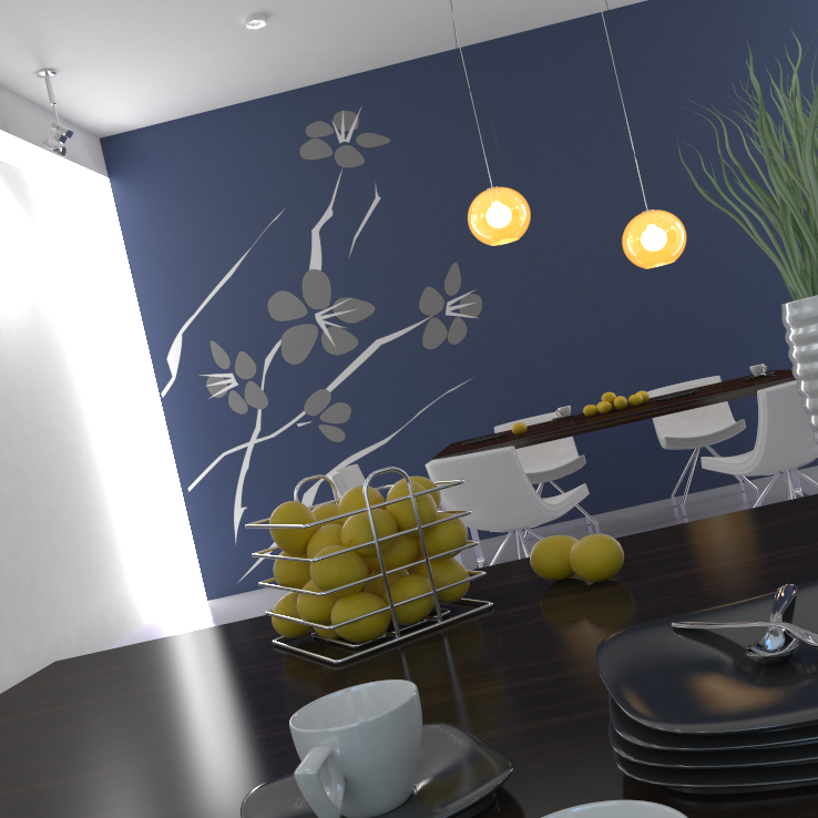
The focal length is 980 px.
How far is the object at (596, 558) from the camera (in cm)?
106.2
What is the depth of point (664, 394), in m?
5.45
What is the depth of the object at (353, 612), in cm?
100.5
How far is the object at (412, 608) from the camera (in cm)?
104.3
